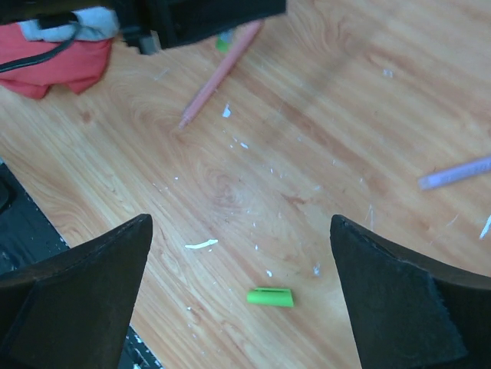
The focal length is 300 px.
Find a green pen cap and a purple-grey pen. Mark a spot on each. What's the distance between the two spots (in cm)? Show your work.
Green pen cap: at (263, 295), depth ≈ 26.5 cm
Purple-grey pen: at (453, 174), depth ≈ 24.6 cm
Gap in the image plane ≈ 18.9 cm
Depth gap = 26.5 - 24.6 = 1.9 cm
Straight-line distance = √(gap in the image plane² + depth gap²) = √(18.9² + 1.9²) = 19.0 cm
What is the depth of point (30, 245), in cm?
33.9
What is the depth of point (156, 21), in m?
0.16
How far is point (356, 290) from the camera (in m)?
0.12
